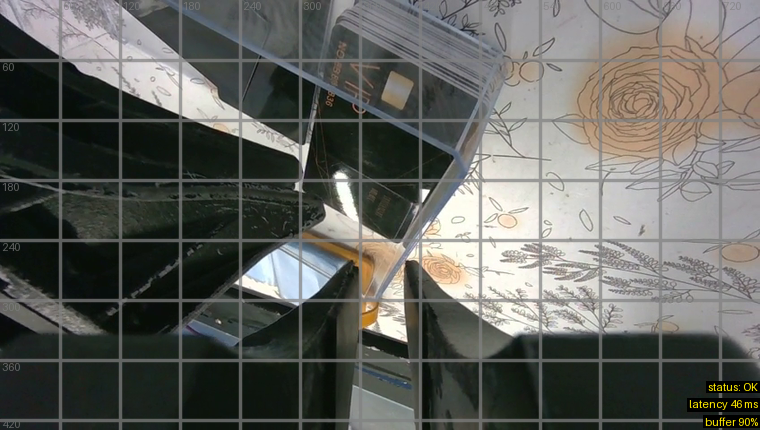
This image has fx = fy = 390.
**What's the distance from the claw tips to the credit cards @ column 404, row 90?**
~69 mm.

